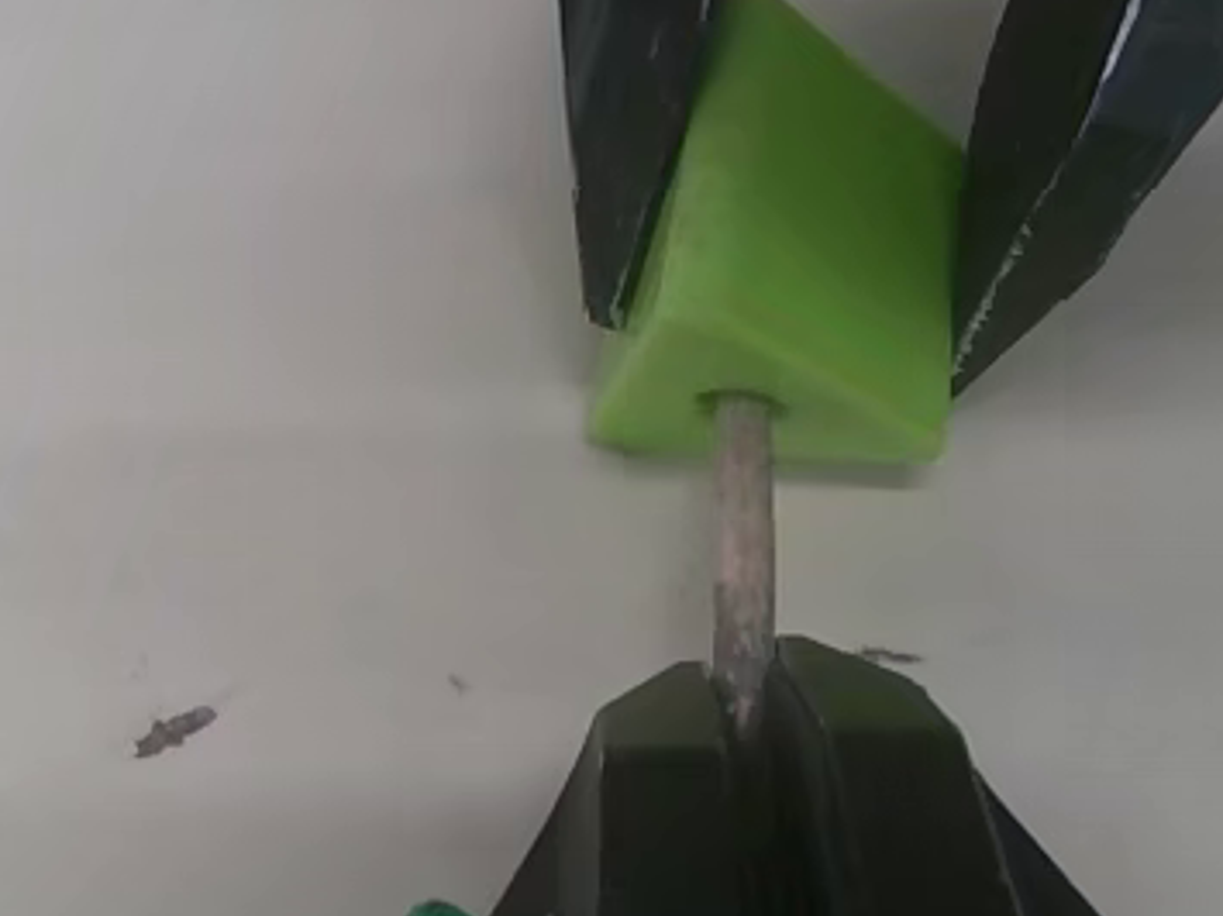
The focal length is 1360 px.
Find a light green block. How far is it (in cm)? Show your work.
Pixel: (797, 284)
Endpoints: (770, 397), (789, 8)
Apparent size = sqrt((789 - 770)^2 + (397 - 8)^2) = 389 px
True size ≈ 3.2 cm
Depth = focal length * true size / apparent size = 1360 * 3.2 / 389 = 11.2 cm
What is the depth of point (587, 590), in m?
0.120
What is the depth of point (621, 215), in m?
0.108
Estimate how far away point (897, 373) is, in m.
0.110
